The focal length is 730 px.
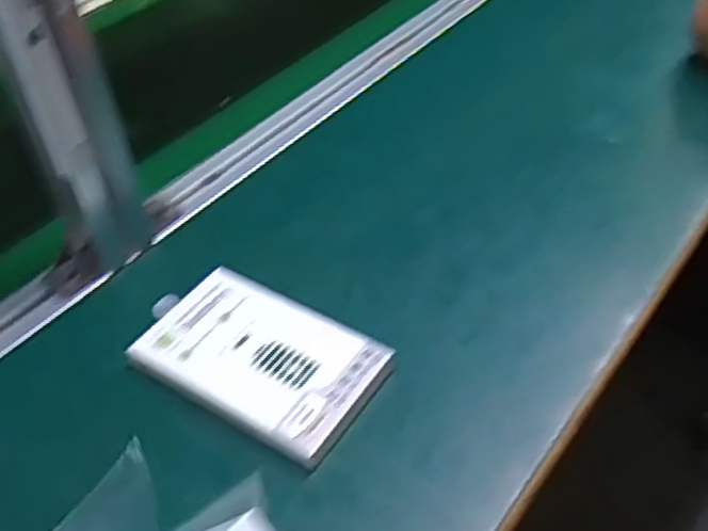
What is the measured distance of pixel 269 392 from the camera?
39.6cm

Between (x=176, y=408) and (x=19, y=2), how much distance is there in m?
0.23

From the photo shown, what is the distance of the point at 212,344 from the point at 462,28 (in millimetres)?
428

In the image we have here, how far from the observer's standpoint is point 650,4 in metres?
0.72

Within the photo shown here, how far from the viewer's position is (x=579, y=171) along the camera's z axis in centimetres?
55.1

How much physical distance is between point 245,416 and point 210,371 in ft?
0.12

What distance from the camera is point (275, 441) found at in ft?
1.25

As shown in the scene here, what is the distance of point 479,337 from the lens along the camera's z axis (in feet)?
1.46

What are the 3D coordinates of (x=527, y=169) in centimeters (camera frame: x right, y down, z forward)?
(13.2, -7.3, 55.7)

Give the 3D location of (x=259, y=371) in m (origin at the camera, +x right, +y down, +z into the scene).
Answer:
(-0.052, 0.059, 0.408)

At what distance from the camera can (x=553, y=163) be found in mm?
559

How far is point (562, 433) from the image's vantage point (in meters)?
0.39

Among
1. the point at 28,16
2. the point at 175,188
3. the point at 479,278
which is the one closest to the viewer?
the point at 28,16

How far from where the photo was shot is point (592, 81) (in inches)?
24.68

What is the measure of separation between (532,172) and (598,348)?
171 mm

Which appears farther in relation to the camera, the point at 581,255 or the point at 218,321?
the point at 581,255

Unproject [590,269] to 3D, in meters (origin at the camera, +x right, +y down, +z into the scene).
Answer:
(0.155, 0.002, 0.481)

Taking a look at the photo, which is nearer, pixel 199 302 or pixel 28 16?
pixel 28 16

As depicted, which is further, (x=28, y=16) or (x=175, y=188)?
(x=175, y=188)

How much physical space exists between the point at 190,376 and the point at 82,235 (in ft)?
0.43

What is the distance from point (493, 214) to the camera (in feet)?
1.72

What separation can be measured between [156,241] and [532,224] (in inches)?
10.36

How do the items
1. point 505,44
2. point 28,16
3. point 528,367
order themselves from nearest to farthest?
point 28,16 → point 528,367 → point 505,44
